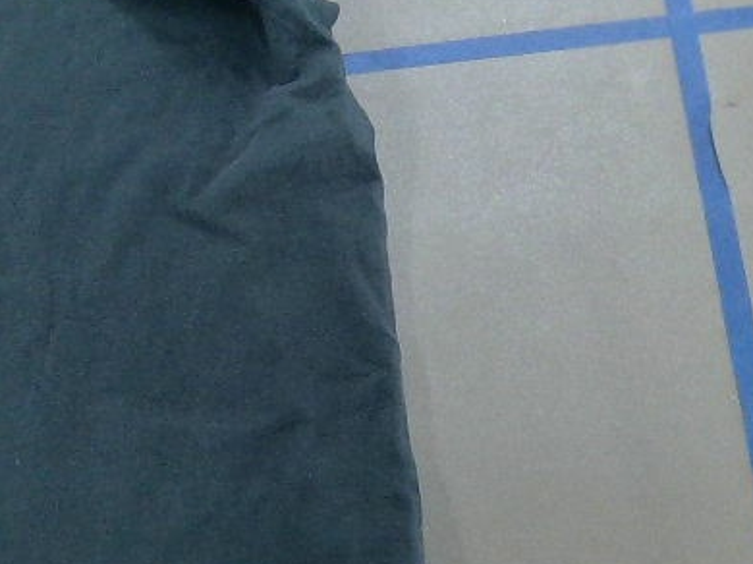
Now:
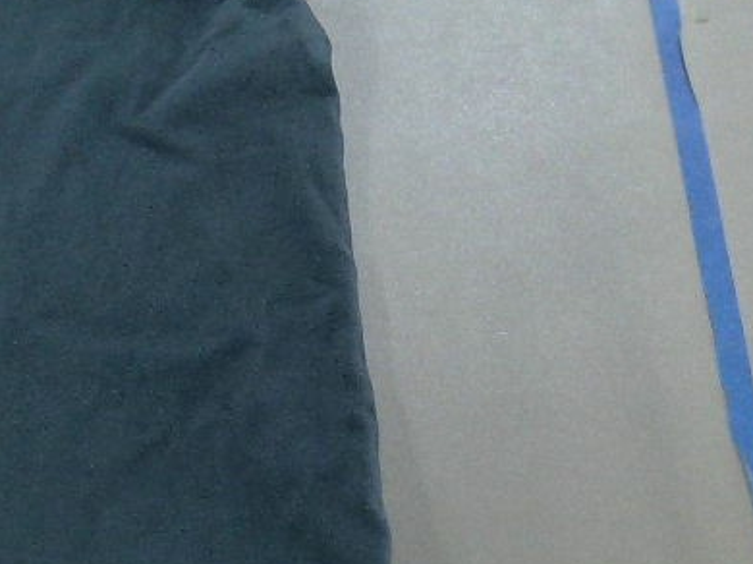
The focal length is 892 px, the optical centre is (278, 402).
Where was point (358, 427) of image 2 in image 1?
[402, 504]
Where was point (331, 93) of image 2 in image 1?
[374, 179]
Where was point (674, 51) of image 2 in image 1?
[705, 135]
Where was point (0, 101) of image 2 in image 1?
[61, 182]
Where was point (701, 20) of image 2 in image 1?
[731, 104]
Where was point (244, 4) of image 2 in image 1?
[291, 94]
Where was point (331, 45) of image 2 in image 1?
[374, 131]
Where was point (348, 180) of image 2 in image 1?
[391, 261]
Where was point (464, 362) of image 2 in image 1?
[503, 439]
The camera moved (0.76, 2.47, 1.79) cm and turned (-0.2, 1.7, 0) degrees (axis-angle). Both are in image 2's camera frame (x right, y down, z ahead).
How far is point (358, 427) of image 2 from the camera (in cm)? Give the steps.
In image 1: (402, 504)
Lens distortion: small
With the camera's turn undone = (402, 504) rotated by (0.2, -1.7, 0) degrees = (375, 500)
Shift in y = 500 - 427 = 73 px
Pixels from centre = 500 - 402 = 98 px
Depth = (focal length × move down - pixels from centre × move ahead) / shift = (892 × 2.47 - 98 × 1.79) / 73 = (2203.24 - 175.42) / 73 = 2027.82 / 73 = 27.8 cm
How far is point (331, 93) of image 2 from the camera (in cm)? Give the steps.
In image 1: (374, 179)
Lens distortion: small
With the camera's turn undone = (374, 179) rotated by (0.2, -1.7, 0) degrees = (347, 176)
Shift in y = 176 - 93 = 83 px
Pixels from centre = 176 - 402 = -226 px
Depth = (focal length × move down - pixels from centre × move ahead) / shift = (892 × 2.47 - (-226) × 1.79) / 83 = (2203.24 - (-404.54)) / 83 = 2607.78 / 83 = 31.4 cm
